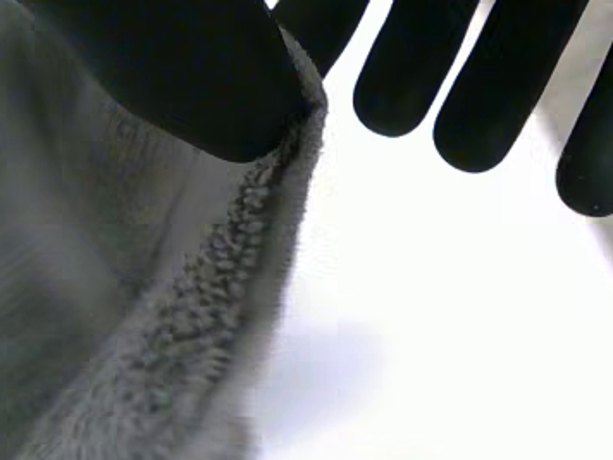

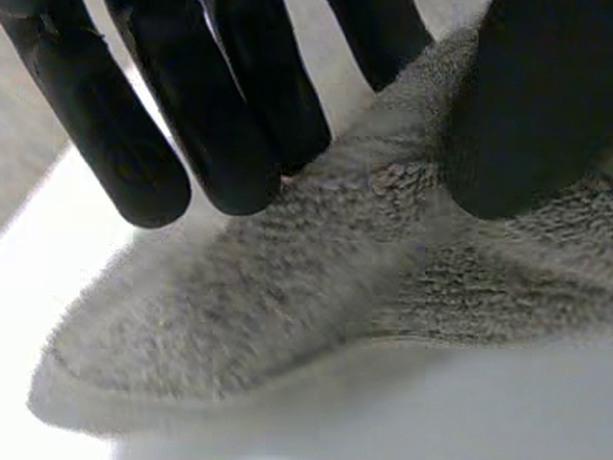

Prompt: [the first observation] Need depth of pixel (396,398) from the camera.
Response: 342 millimetres

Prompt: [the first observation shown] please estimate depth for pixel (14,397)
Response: 227 millimetres

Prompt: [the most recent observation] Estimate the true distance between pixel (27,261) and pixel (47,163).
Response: 130 millimetres

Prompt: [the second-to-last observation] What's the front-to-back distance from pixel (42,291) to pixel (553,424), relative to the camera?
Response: 179 millimetres

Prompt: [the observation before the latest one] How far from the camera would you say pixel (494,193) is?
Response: 512 millimetres

